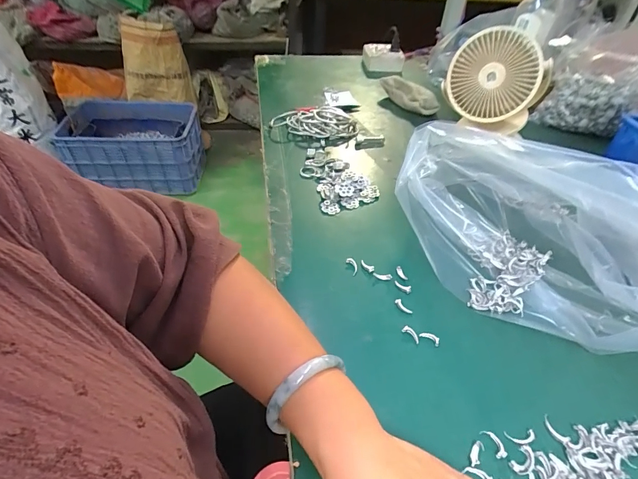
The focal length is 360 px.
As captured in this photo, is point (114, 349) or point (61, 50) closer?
point (114, 349)

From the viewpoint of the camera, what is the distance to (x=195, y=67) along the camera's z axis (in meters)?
1.803

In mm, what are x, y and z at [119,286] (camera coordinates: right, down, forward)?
(-119, 28, 213)

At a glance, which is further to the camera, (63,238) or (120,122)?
(120,122)

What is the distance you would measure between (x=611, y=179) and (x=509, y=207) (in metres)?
0.193

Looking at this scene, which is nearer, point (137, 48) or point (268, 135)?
point (268, 135)

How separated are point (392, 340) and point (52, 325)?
278mm

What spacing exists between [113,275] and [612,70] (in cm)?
87.2

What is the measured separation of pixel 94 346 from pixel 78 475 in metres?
0.061

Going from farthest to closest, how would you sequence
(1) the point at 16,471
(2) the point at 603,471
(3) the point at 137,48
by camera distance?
(3) the point at 137,48 > (2) the point at 603,471 > (1) the point at 16,471

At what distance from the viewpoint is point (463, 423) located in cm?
29.9

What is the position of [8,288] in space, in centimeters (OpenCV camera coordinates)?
(-13.4, 2.1, 15.4)

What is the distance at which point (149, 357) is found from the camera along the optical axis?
22.2cm

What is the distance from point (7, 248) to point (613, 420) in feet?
1.466

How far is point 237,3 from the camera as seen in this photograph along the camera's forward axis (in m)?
1.403

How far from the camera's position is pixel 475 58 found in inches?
22.80

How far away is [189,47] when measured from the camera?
1.679m

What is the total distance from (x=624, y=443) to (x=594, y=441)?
2.4 centimetres

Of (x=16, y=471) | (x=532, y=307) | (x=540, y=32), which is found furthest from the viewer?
(x=540, y=32)

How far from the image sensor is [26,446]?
13.2 cm

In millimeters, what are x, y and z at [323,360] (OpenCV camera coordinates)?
(3, 85, 251)

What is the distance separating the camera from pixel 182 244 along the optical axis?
267 millimetres

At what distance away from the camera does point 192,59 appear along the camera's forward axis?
175.8cm
